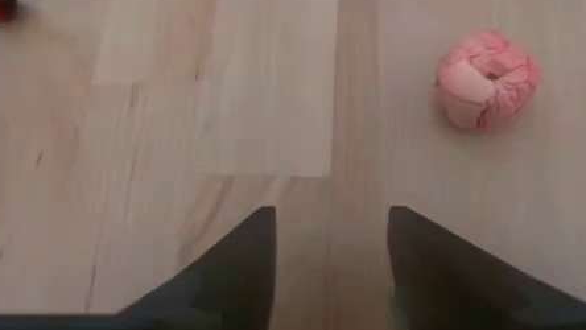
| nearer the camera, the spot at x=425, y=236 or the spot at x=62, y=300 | the spot at x=425, y=236 |
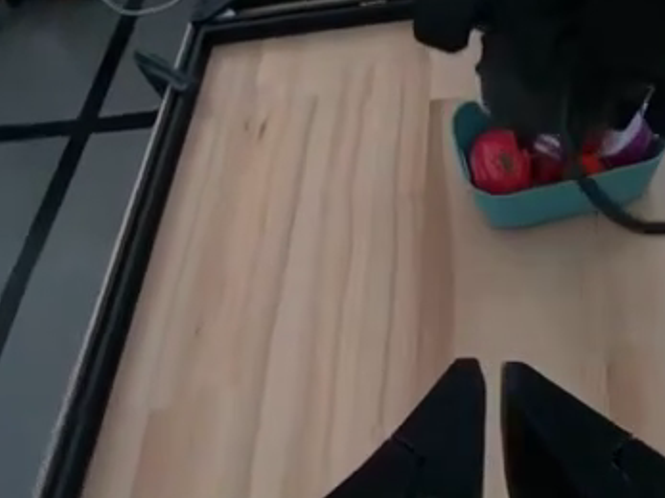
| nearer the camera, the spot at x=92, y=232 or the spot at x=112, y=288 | the spot at x=112, y=288 |
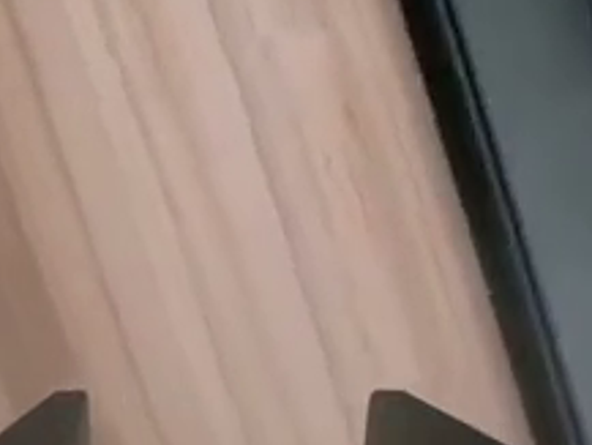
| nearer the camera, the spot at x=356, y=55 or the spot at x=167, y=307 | the spot at x=167, y=307 |
